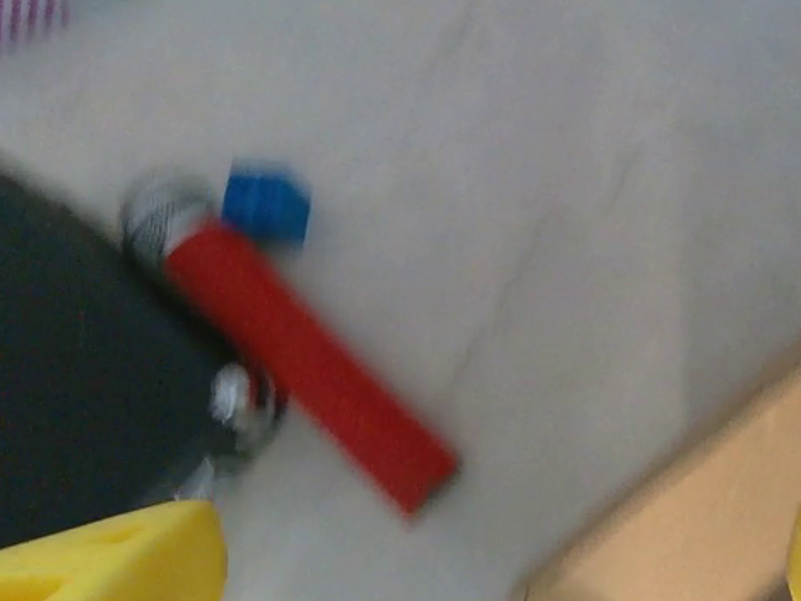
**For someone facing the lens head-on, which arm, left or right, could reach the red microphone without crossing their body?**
right

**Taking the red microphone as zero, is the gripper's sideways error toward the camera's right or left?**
right

